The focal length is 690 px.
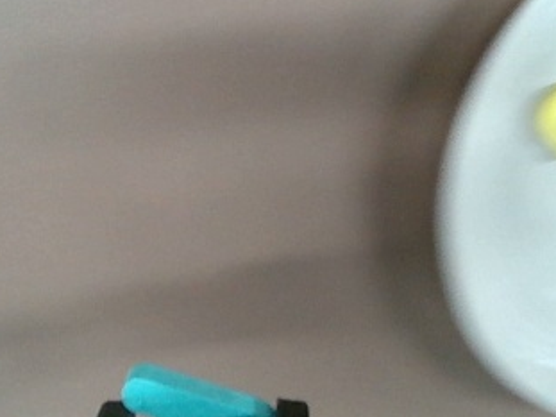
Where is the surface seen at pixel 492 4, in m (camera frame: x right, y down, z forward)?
(0.071, -0.068, 0.231)

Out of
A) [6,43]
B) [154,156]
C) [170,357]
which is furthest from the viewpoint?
[170,357]

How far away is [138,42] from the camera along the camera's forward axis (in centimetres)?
21.6

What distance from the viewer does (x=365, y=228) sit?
251mm

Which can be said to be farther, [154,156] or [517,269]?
[517,269]

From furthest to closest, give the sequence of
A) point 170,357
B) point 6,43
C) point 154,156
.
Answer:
point 170,357, point 154,156, point 6,43

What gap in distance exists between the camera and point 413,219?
0.830ft

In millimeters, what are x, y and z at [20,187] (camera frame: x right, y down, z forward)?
(-85, -7, 225)

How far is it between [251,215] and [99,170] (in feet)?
0.177

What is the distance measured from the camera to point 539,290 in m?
0.267

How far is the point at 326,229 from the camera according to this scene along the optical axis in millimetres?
249

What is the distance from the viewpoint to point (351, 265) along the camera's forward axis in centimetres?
25.5

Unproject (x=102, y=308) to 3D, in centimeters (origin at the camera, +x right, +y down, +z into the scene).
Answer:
(-6.2, 3.5, 24.4)

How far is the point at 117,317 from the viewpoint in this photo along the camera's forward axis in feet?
0.809

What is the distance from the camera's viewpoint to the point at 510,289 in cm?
26.1

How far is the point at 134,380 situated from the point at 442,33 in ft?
0.502

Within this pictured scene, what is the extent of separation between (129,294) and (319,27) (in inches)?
4.43

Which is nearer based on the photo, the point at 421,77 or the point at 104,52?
the point at 104,52

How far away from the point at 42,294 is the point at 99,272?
0.83 inches

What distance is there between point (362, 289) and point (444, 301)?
0.111 feet

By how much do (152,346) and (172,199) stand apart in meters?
0.057

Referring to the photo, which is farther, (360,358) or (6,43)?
(360,358)

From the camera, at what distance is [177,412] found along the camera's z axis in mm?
147
